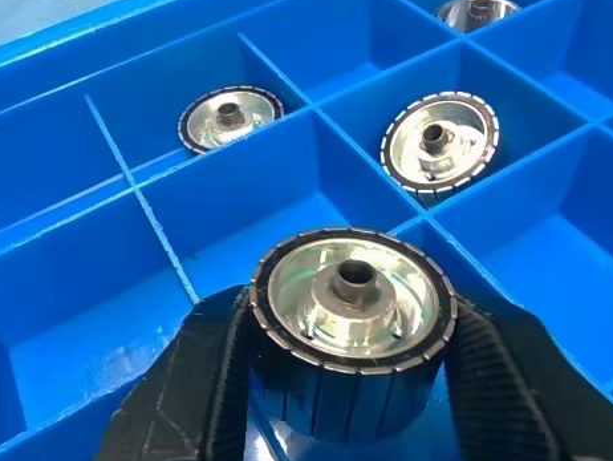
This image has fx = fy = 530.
What's the 3D distance the point at (612, 270) to the point at (593, 25) (inches)? Just the number.

3.4

If you measured straight from the point at (320, 376) to the point at (402, 306) with a ruler, what would you get (inches)? Just the number.

0.8

Which is further into the scene, the point at (402, 306) or the point at (593, 25)?

point at (593, 25)

Can you tell how far the point at (572, 21) is from the camera (inches)? Just the number.

7.4

What distance is the point at (612, 270) from the camera at (inches)? Just the number.

6.2

Report the depth value at the point at (230, 384). Use inches. Just the number.

2.7

Could you estimate how far the point at (320, 376) is from the camera (inches)? Just the number.

3.2

